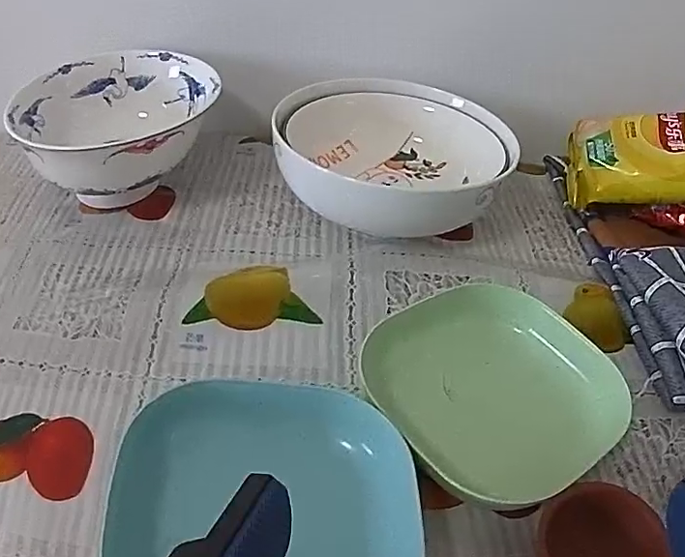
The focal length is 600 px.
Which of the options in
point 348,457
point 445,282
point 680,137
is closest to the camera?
point 348,457

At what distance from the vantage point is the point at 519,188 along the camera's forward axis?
0.54 m

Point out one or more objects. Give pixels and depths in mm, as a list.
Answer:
- table (6, 352): 337 mm
- blue plate (338, 525): 267 mm
- green plate (496, 386): 349 mm

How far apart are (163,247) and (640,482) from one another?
0.36m

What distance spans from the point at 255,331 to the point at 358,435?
0.11 m

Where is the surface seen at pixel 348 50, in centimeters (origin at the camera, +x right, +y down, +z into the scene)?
(-0.2, -21.3, 53.2)

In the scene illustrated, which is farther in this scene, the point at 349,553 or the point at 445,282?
the point at 445,282

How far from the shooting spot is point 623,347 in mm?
390

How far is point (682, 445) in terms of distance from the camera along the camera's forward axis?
31.8 centimetres

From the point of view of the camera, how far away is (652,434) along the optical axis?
12.84 inches

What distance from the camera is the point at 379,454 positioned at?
11.17 inches

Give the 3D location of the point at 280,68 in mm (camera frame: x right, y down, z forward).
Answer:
(-66, -198, 540)

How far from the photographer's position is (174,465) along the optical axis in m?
0.28

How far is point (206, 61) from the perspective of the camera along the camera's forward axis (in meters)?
0.53

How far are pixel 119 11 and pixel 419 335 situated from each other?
16.15 inches

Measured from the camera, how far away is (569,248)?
0.47 m

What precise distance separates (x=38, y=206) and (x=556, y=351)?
0.42 m

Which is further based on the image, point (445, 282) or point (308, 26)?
point (308, 26)
